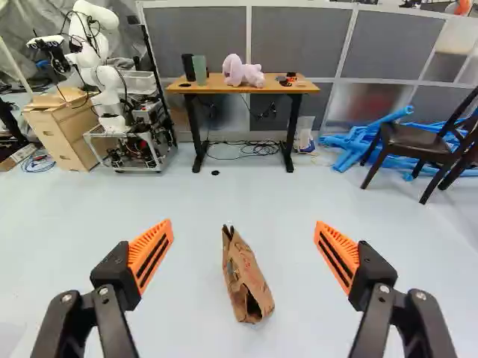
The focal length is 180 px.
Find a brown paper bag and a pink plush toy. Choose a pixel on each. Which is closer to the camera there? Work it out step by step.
Brown paper bag: at (248, 289), depth ≈ 66.7 cm
Pink plush toy: at (236, 72), depth ≈ 122.6 cm
Comparison: 66.7 < 122.6
Closer: brown paper bag
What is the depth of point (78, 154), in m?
1.61
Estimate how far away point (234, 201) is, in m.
1.41
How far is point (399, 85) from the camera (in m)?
1.71
